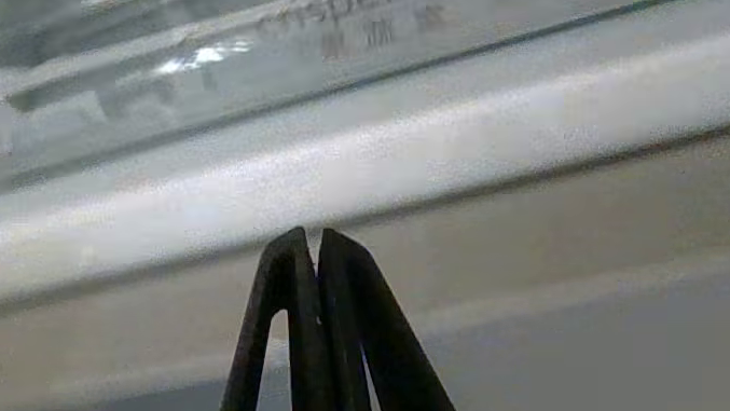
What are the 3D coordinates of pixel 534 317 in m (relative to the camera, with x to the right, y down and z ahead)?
(0.069, 0.047, 0.300)

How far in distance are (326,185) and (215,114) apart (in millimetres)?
61

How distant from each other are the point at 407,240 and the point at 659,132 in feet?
0.37

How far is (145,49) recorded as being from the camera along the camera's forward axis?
287 millimetres

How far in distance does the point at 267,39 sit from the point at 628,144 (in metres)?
0.16

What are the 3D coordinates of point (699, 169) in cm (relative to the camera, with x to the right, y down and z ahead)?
(13.4, -1.3, 31.0)

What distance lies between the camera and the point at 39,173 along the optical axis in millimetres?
311

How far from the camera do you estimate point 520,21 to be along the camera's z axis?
0.996ft

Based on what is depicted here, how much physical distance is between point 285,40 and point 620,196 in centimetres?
15.4

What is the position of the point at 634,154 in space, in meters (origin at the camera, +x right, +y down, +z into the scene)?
(0.113, -0.020, 0.320)

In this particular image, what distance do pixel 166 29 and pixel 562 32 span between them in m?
0.16

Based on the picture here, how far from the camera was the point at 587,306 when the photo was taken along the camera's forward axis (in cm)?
30.1

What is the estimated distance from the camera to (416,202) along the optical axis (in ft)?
1.07

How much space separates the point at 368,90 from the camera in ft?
1.00

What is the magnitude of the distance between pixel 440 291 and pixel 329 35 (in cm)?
11.7

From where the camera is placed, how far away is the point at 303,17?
291 millimetres

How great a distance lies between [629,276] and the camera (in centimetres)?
29.4

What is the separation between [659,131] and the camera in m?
0.32
